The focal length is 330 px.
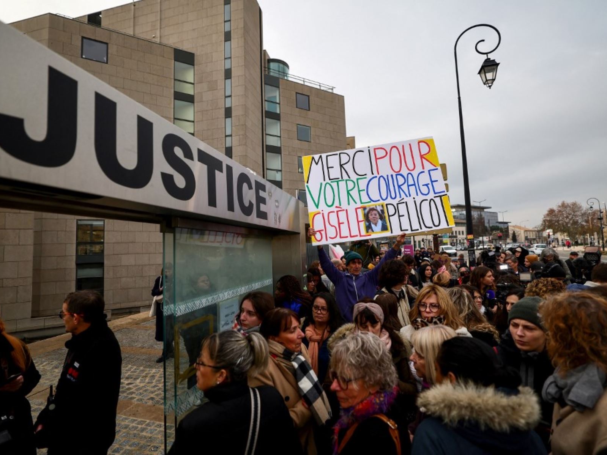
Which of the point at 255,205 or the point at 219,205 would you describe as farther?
the point at 255,205

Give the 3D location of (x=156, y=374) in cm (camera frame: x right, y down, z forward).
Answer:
(-264, 264, 581)

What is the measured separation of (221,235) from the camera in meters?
3.92

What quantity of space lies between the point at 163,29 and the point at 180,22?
141 cm

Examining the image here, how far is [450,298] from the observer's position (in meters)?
3.35

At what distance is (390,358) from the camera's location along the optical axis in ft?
6.57

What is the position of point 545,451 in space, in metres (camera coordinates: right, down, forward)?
(1.14, 1.06, 1.58)

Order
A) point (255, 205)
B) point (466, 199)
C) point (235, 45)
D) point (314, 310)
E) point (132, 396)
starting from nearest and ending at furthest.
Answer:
point (314, 310), point (255, 205), point (132, 396), point (466, 199), point (235, 45)

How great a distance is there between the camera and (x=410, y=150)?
16.9ft

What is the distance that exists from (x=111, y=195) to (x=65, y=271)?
17881 mm

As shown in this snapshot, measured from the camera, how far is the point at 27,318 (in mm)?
12964

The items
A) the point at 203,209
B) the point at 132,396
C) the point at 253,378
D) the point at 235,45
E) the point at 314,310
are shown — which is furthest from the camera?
the point at 235,45

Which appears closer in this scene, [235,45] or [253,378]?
[253,378]

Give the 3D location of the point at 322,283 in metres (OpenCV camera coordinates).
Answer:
(0.36, 1.06, 6.20)

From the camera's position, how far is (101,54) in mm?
17992

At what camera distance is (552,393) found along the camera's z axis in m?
1.83

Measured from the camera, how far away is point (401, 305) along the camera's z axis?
4.55 meters

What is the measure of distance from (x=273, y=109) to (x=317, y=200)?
77.5ft

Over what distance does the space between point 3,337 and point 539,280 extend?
4.94m

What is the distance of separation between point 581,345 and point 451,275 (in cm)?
760

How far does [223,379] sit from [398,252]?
339cm

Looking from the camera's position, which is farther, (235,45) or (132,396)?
(235,45)

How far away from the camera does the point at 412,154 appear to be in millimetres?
5101
